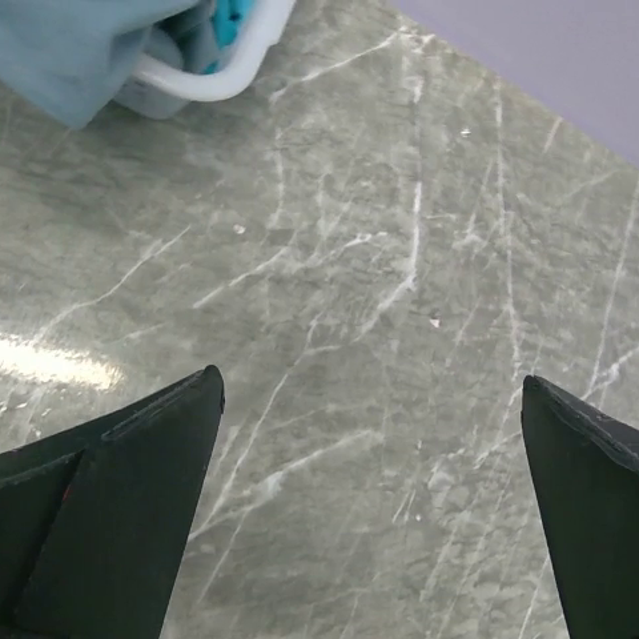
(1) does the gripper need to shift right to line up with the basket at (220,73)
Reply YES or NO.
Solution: NO
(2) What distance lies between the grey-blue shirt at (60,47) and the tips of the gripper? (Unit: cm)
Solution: 20.0 centimeters
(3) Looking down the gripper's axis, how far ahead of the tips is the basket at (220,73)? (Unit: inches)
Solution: 7.7 inches
